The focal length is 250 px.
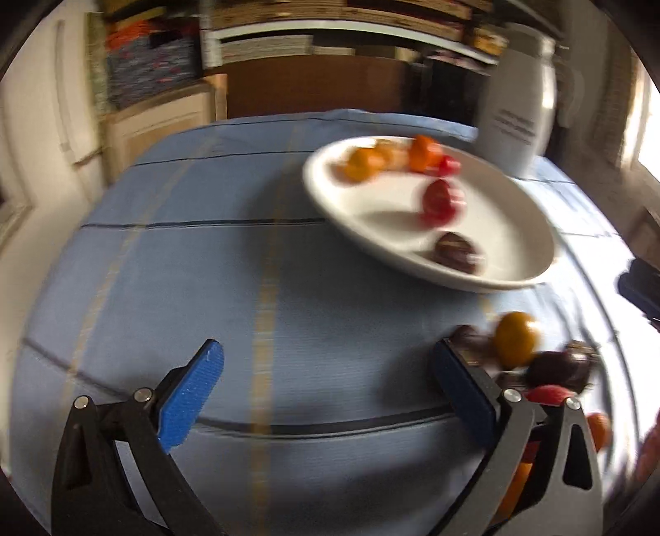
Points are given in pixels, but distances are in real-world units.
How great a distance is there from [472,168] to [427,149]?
79 mm

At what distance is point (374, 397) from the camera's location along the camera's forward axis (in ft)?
0.401

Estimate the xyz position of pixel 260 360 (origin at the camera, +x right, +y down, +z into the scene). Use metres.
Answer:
(-0.037, 0.051, 0.135)

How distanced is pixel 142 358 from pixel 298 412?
0.351 feet

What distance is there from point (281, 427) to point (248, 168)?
0.286 metres

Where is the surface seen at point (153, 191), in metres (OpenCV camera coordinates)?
(-0.221, -0.102, 0.258)

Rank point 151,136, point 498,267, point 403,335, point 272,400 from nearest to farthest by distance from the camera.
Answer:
point 272,400 → point 403,335 → point 498,267 → point 151,136

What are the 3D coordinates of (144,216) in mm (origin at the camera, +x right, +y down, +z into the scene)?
(-200, -61, 224)

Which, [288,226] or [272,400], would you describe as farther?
[288,226]

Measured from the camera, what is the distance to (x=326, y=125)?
16.18 inches

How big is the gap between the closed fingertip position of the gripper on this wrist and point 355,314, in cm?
3.3

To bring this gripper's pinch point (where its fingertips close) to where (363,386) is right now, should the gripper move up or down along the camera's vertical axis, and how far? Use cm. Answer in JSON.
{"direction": "down", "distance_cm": 2.8}

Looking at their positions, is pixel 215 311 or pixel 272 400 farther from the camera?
pixel 215 311

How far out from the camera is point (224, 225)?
0.697ft

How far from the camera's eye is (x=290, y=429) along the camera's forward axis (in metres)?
0.110

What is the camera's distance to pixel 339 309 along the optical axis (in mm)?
160

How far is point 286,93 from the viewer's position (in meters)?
0.868

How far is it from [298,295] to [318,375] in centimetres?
5.6

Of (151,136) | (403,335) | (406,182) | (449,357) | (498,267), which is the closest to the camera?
(449,357)

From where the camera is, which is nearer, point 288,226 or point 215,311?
point 215,311

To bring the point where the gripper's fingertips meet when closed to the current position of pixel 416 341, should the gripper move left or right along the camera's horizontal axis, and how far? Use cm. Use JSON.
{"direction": "right", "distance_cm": 5.5}

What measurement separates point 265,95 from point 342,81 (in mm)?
328

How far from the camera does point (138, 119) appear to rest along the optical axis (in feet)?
2.467

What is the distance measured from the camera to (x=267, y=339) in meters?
0.144

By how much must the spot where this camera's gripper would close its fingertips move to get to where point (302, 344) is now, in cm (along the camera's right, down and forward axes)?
(-1.4, 0.8, 1.3)

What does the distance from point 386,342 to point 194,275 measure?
0.472ft

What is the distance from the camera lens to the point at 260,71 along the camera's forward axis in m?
0.789
